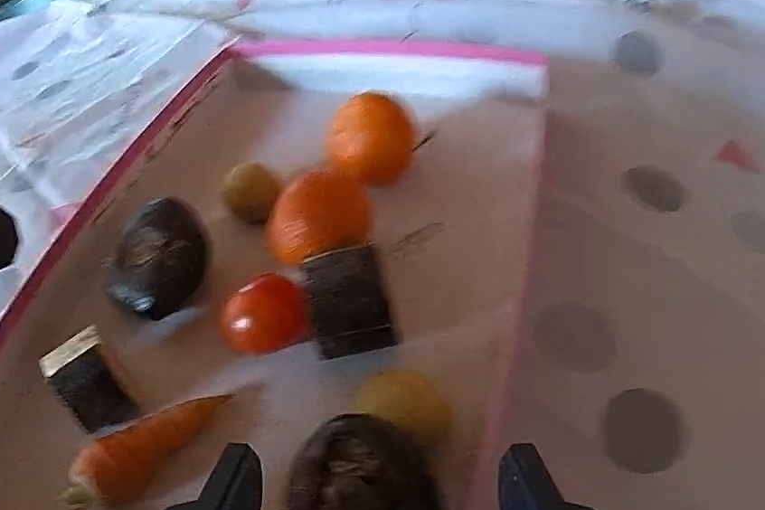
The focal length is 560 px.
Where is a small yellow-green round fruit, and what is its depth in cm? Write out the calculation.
Pixel: (402, 400)
Endpoints: (365, 381), (452, 425)
Size in the image = sqrt((452 - 365)^2 + (425 - 381)^2) = 97 px
Actual size: about 2.9 cm
Depth = focal length * actual size / size in the image = 560 * 2.9 / 97 = 16.7 cm
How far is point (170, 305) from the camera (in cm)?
19.9
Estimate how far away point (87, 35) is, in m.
0.451
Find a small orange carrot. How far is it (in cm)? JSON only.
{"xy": [111, 473], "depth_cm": 15.6}
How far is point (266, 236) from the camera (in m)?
0.231
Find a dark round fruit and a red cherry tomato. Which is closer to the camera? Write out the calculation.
Dark round fruit: at (363, 502), depth: about 13.1 cm
Red cherry tomato: at (262, 317), depth: about 17.9 cm
Comparison: 13.1 < 17.9
Answer: dark round fruit
